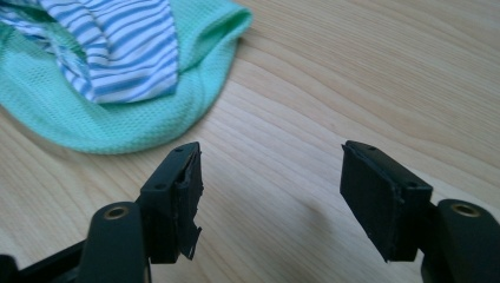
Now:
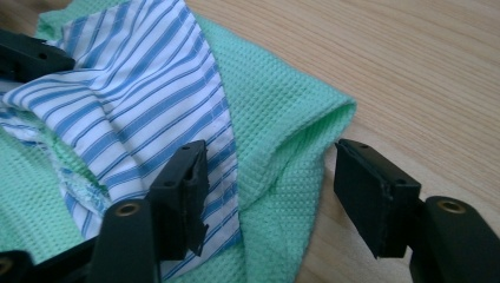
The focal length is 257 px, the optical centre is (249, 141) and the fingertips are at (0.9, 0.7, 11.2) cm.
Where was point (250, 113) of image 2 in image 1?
[186, 20]
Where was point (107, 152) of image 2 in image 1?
[89, 31]
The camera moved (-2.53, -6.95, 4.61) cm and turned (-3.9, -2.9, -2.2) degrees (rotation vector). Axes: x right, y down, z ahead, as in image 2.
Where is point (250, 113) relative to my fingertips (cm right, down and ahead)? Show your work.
Match in image 1: (186, 20)
Lens distortion: small
Corrected for the turn = (186, 20) rotated by (3.9, 2.9, 2.2) degrees = (203, -3)
Shift in y = -3 − 113 = -116 px
Pixels from centre = -3 − 141 = -144 px
Depth = (focal length × move down − pixels from centre × move ahead) ÷ shift = (257 × (-6.95) − (-144) × 4.61) ÷ (-116) = (-1786.15 − (-663.84)) ÷ (-116) = -1122.31 ÷ (-116) = 9.7 cm
Right of the camera = (x − centre x) × depth ÷ focal length = (250 − 249) × 9.7 ÷ 257 = 0.0 cm
Down from the camera = (y − centre y) × depth ÷ focal length = (113 − 141) × 9.7 ÷ 257 = -1.1 cm
Offset = (right, down, depth) − fingertips = (0.0, -1.1, 9.7) − (0.9, 0.7, 11.2) = (-0.9, -1.8, -1.5) cm
Between the fingers? no
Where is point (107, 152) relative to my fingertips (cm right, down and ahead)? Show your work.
Match in image 1: (89, 31)
Lens distortion: small
Corrected for the turn = (89, 31) rotated by (3.9, 2.9, 2.2) degrees = (106, 7)
Shift in y = 7 − 152 = -145 px
Pixels from centre = 7 − 141 = -134 px
Depth = (focal length × move down − pixels from centre × move ahead) ÷ shift = (257 × (-6.95) − (-134) × 4.61) ÷ (-145) = (-1786.15 − (-617.74)) ÷ (-145) = -1168.41 ÷ (-145) = 8.1 cm
Right of the camera = (x − centre x) × depth ÷ focal length = (107 − 249) × 8.1 ÷ 257 = -4.5 cm
Down from the camera = (y − centre y) × depth ÷ focal length = (152 − 141) × 8.1 ÷ 257 = 0.3 cm
Offset = (right, down, depth) − fingertips = (-4.5, 0.3, 8.1) − (0.9, 0.7, 11.2) = (-5.4, -0.4, -3.1) cm
Between the fingers? no
